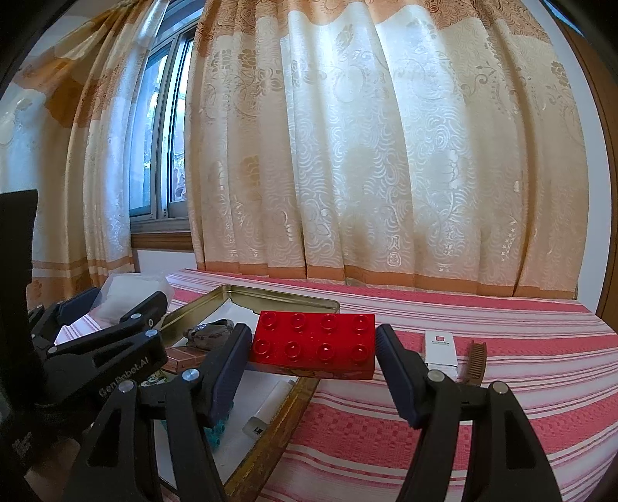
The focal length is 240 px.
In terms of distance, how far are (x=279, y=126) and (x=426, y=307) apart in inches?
18.84

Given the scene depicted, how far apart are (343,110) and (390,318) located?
0.442 metres

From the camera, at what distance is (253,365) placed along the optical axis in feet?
0.352

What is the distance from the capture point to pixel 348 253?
52.5 cm

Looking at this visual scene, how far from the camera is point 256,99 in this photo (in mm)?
437

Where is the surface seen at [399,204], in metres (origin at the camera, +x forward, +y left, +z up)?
(0.431, -0.170, 0.120)

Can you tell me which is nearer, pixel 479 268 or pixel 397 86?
pixel 397 86

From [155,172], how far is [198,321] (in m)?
0.786

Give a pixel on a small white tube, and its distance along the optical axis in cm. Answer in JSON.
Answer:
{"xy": [268, 409], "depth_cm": 14.9}

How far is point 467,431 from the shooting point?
141 mm

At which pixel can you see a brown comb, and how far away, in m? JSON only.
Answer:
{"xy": [475, 360], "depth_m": 0.220}

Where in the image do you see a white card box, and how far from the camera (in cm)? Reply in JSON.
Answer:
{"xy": [440, 347], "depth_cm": 24.3}

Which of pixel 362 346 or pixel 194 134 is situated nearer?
pixel 362 346

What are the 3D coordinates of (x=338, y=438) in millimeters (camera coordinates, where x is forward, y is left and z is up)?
(162, -23, -146)

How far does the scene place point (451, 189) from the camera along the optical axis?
39.5 cm

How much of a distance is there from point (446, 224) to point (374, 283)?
202 millimetres

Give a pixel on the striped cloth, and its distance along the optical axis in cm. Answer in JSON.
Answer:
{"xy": [380, 428], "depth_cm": 16.9}

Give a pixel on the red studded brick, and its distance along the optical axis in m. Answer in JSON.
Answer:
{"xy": [314, 343], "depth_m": 0.107}

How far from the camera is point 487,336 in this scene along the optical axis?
0.284 metres

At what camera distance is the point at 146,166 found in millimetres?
795

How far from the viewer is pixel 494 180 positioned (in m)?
0.365

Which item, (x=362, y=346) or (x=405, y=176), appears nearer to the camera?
(x=362, y=346)
